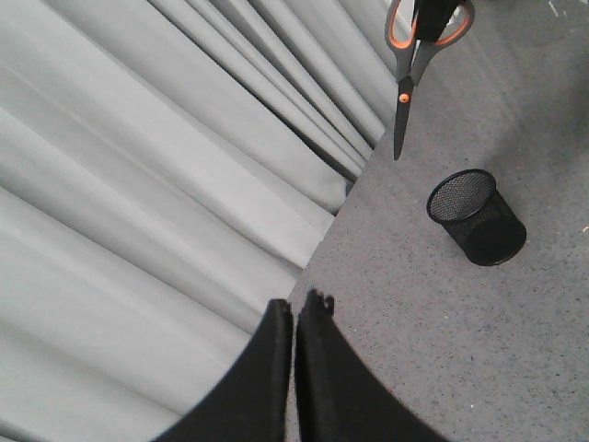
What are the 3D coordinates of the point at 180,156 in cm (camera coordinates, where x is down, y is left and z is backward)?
(-7.5, 18.3, -72.8)

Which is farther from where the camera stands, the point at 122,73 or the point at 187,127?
the point at 187,127

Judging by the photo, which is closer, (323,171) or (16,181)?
(16,181)

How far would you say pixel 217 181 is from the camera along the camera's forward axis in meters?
0.763

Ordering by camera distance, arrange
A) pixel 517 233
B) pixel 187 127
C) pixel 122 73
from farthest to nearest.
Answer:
pixel 187 127 > pixel 122 73 > pixel 517 233

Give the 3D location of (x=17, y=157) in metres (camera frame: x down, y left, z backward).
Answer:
(-0.059, 0.368, -0.606)

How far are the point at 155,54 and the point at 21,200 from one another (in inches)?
11.74

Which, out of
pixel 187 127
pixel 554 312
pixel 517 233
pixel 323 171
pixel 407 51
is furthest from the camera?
pixel 323 171

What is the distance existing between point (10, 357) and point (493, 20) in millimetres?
1092

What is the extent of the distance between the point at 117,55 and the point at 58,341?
43.0cm

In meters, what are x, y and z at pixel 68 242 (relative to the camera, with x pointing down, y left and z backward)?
(0.054, 0.305, -0.616)

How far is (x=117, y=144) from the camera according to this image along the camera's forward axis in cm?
68.6

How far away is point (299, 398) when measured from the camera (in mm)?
103

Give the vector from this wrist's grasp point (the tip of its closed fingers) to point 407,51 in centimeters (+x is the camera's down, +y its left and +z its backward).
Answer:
(-17.6, -10.7, -31.6)

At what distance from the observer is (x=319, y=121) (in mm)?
898

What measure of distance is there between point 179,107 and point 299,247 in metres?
0.338

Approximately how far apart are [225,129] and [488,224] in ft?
1.548

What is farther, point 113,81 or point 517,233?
point 113,81

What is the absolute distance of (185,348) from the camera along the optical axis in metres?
0.714

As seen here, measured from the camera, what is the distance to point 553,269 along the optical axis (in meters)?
0.532

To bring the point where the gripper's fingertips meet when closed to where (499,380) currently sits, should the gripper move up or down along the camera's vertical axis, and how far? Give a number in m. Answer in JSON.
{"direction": "down", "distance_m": 0.157}

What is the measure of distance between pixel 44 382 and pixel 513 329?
23.26 inches

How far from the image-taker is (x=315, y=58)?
89.5 cm

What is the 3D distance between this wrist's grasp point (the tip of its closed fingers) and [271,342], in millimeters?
29

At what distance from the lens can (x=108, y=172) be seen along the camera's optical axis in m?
0.649

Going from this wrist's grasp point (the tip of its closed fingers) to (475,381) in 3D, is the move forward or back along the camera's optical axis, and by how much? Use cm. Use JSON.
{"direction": "forward", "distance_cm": 38.8}

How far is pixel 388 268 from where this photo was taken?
2.341 ft
